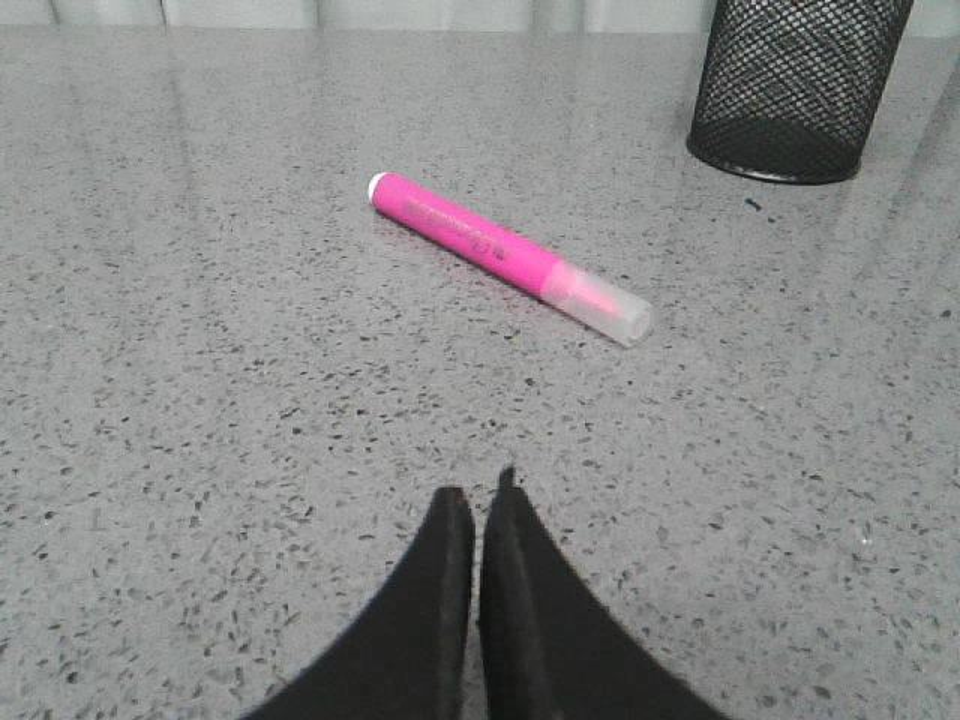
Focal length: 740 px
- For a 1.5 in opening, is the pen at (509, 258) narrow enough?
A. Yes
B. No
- A.
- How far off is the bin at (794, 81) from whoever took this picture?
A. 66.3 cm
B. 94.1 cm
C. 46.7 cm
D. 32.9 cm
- D.
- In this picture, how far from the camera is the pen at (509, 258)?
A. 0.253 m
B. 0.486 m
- A.
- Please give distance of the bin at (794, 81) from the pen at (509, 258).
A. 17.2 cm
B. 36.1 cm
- A.
